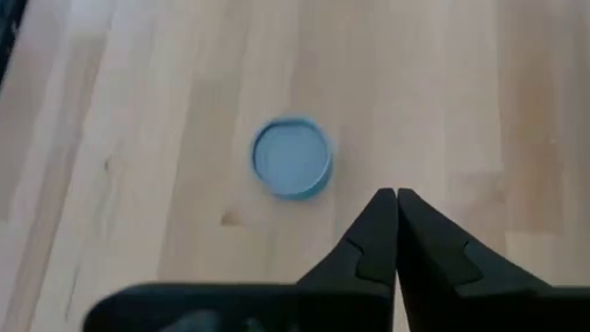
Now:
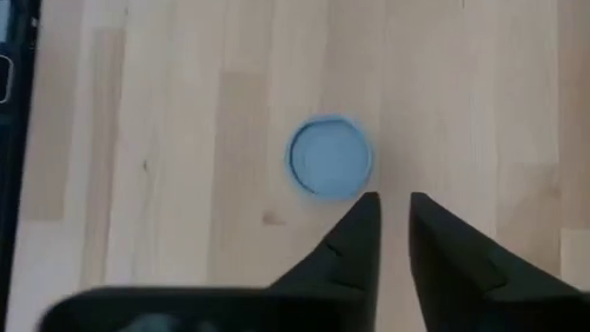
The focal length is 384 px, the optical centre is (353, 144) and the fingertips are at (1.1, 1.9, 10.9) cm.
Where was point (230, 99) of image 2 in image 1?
[199, 104]
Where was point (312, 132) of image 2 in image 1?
[275, 132]
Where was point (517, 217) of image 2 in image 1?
[467, 221]
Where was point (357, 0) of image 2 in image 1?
[323, 26]
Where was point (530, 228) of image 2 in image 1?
[480, 231]
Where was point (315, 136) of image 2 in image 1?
[277, 136]
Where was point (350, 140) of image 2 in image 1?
[311, 141]
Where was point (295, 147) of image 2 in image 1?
[258, 146]
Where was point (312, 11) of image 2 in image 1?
[283, 32]
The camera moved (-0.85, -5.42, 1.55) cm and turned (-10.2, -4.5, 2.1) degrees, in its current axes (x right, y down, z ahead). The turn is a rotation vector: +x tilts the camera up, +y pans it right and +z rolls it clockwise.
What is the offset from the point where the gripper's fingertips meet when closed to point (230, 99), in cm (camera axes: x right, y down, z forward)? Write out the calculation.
Same point in image 1: (199, 104)
Lens distortion: small
With the camera's turn undone = (199, 104) rotated by (10.2, 4.5, -2.1) degrees = (226, 40)
Disparity in y = 40 − 99 = -59 px
Pixels from centre = 40 − 144 = -104 px
Depth = (focal length × move down − pixels from centre × move ahead) ÷ disparity = (384 × (-5.42) − (-104) × 1.55) ÷ (-59) = (-2081.28 − (-161.2)) ÷ (-59) = -1920.08 ÷ (-59) = 32.5 cm
Right of the camera = (x − centre x) × depth ÷ focal length = (230 − 353) × 32.5 ÷ 384 = -10.4 cm
Down from the camera = (y − centre y) × depth ÷ focal length = (99 − 144) × 32.5 ÷ 384 = -3.8 cm
Offset = (right, down, depth) − fingertips = (-10.4, -3.8, 32.5) − (1.1, 1.9, 10.9) = (-11.5, -5.7, 21.6) cm
Between the fingers? no
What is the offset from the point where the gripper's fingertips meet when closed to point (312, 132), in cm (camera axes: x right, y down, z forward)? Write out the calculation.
Same point in image 1: (275, 132)
Lens distortion: small
With the camera's turn undone = (275, 132) rotated by (10.2, 4.5, -2.1) degrees = (303, 65)
Disparity in y = 65 − 132 = -67 px
Pixels from centre = 65 − 144 = -79 px
Depth = (focal length × move down − pixels from centre × move ahead) ÷ disparity = (384 × (-5.42) − (-79) × 1.55) ÷ (-67) = (-2081.28 − (-122.45)) ÷ (-67) = -1958.83 ÷ (-67) = 29.2 cm
Right of the camera = (x − centre x) × depth ÷ focal length = (312 − 353) × 29.2 ÷ 384 = -3.1 cm
Down from the camera = (y − centre y) × depth ÷ focal length = (132 − 144) × 29.2 ÷ 384 = -0.9 cm
Offset = (right, down, depth) − fingertips = (-3.1, -0.9, 29.2) − (1.1, 1.9, 10.9) = (-4.2, -2.8, 18.3) cm
Between the fingers? no
